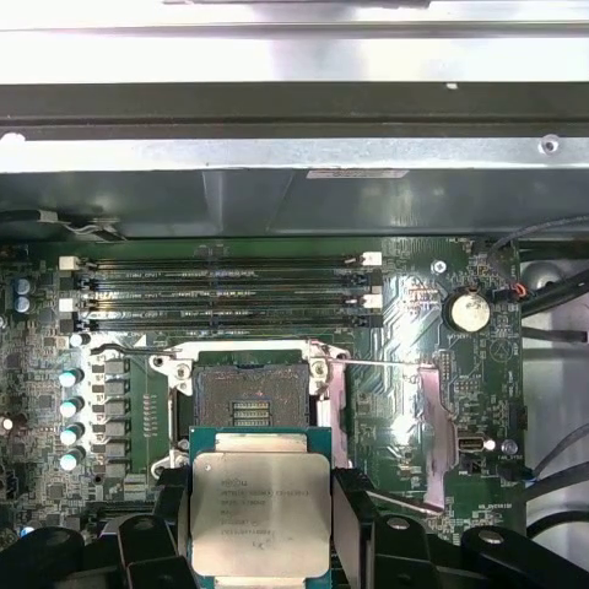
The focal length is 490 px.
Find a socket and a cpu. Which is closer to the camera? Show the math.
Socket: at (246, 393), depth ≈ 24.9 cm
Cpu: at (258, 508), depth ≈ 14.6 cm
Comparison: 14.6 < 24.9
Answer: cpu
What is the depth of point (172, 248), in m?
0.252
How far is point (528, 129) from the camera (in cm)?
10.4
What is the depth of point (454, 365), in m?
0.254
